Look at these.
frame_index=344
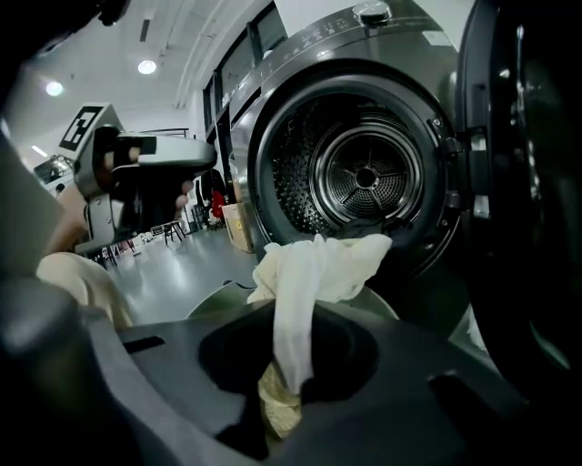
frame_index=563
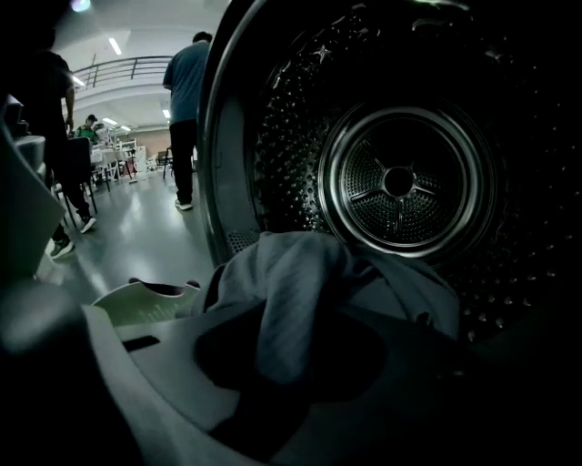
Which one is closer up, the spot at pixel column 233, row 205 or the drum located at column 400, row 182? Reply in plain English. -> Of the two, the spot at pixel column 233, row 205 and the drum located at column 400, row 182, the one nearest the camera is the spot at pixel column 233, row 205.
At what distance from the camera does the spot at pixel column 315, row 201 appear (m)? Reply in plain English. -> In camera coordinates, the spot at pixel column 315, row 201 has a depth of 0.53 m.
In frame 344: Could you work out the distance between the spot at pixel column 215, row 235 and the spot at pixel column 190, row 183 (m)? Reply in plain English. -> distance from the spot at pixel column 215, row 235 to the spot at pixel column 190, row 183 is roughly 2.58 m
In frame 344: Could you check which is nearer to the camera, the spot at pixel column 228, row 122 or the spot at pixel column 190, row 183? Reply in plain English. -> Depth-wise, of the spot at pixel column 228, row 122 and the spot at pixel column 190, row 183, the nearer is the spot at pixel column 190, row 183.
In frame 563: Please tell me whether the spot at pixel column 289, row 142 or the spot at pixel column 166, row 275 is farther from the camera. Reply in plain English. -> Out of the spot at pixel column 289, row 142 and the spot at pixel column 166, row 275, the one further from the camera is the spot at pixel column 166, row 275.
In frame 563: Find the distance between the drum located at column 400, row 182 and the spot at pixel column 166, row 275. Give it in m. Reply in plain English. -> distance from the drum located at column 400, row 182 to the spot at pixel column 166, row 275 is roughly 1.03 m
